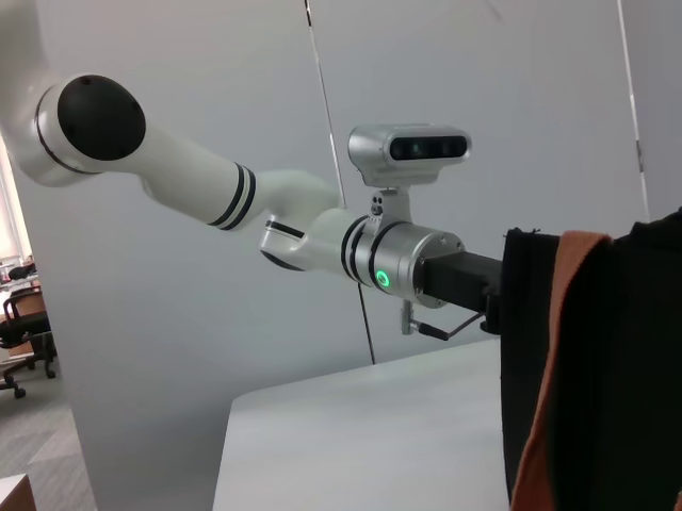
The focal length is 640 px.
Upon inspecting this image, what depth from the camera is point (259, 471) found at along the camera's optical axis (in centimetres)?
60.7

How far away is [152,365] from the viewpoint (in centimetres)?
82.6

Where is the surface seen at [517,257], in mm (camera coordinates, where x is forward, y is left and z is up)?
(297, -78, 0)

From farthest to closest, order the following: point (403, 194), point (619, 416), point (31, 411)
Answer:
point (31, 411) > point (403, 194) > point (619, 416)

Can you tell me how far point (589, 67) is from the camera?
0.840 metres

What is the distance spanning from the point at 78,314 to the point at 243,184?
0.402m

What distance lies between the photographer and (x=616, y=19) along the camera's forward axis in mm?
835

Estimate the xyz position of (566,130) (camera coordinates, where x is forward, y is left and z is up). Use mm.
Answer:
(848, -285, 166)

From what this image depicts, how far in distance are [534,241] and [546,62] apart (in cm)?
61.9

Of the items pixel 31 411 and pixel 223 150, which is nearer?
pixel 223 150

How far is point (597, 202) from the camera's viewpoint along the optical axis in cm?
86.7

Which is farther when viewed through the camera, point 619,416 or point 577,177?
point 577,177

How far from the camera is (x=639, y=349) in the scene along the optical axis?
0.253m

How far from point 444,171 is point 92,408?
542 millimetres

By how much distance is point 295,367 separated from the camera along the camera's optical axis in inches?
33.47

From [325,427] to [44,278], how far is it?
397 millimetres

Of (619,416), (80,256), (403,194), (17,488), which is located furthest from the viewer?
(17,488)

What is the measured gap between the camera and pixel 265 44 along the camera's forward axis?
79.0 centimetres

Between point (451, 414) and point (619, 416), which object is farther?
point (451, 414)

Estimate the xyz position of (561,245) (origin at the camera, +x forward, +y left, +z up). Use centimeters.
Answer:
(27.5, -9.0, 0.5)

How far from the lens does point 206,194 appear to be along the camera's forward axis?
50.1cm

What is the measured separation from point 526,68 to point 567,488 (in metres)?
0.658

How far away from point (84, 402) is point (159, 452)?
0.114m
